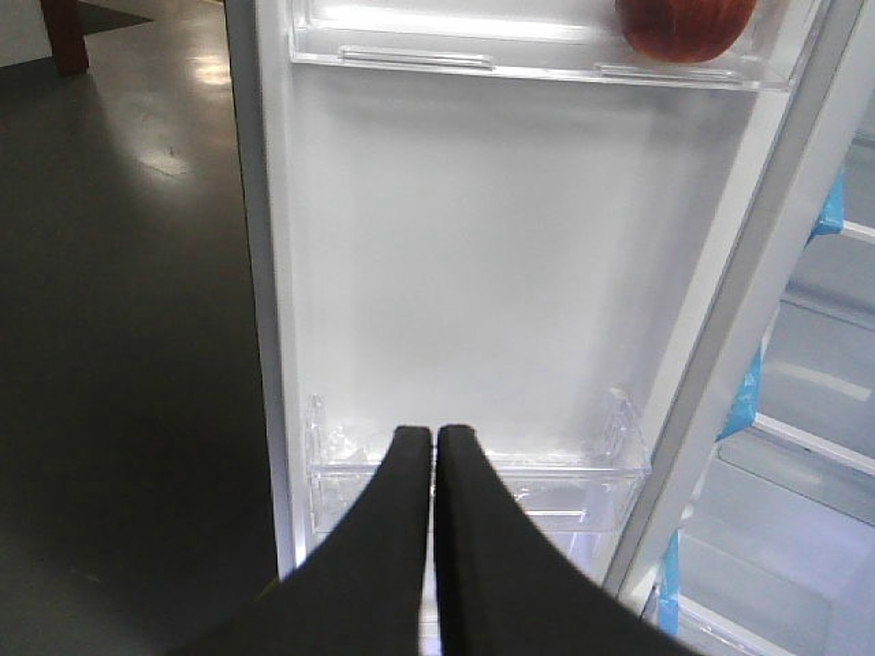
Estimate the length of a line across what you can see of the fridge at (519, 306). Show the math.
Real span ≈ 39.4 cm
Endpoints: (256, 306), (777, 306)
Span in the image = 777 − 256 = 521 px
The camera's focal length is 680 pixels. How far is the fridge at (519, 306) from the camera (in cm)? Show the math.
Distance from the camera = focal length × real span ÷ span in the image = 680 × 39.4 ÷ 521 = 51.4 cm
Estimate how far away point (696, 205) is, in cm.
45.8
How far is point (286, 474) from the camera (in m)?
0.583
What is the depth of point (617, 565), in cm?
72.2
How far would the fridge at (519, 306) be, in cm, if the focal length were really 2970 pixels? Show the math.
Distance from the camera = focal length × real span ÷ span in the image = 2970 × 39.4 ÷ 521 = 224.6 cm
